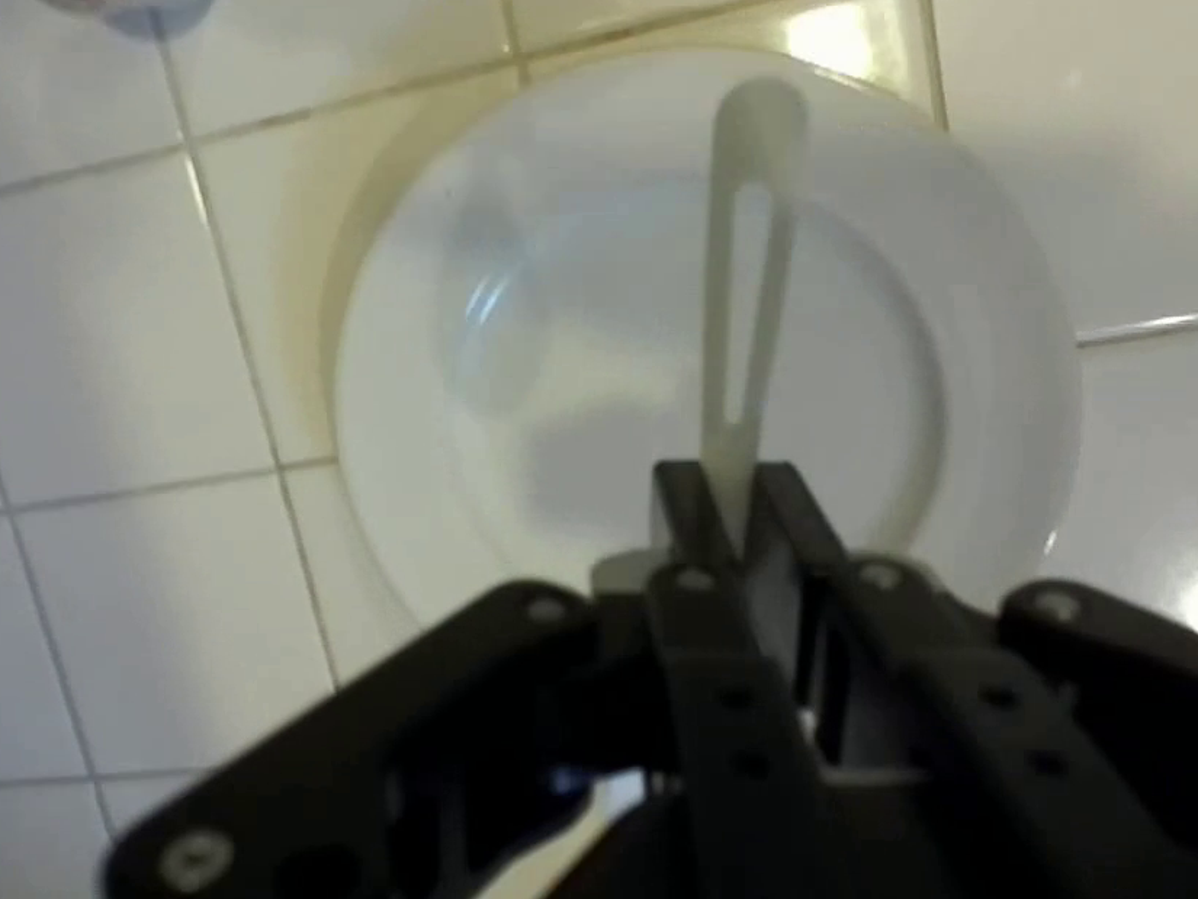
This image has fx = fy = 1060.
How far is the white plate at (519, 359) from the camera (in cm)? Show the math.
Physical size ≈ 20.7 cm
Opposite edges: (341, 342), (1065, 318)
Apparent size = sqrt((1065 - 341)^2 + (342 - 318)^2) = 724 px
Depth = focal length * physical size / apparent size = 1060 * 20.7 / 724 = 30.3 cm
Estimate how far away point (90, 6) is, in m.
0.289
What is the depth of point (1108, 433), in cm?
30.2
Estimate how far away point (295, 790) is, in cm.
9.1
